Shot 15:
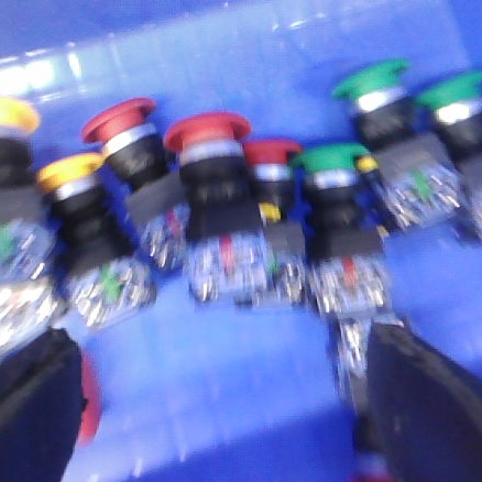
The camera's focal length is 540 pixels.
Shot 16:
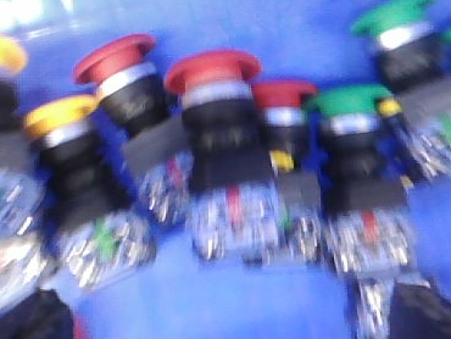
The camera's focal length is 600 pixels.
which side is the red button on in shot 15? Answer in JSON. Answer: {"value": "left"}
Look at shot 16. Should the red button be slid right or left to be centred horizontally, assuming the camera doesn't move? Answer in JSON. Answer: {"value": "right"}
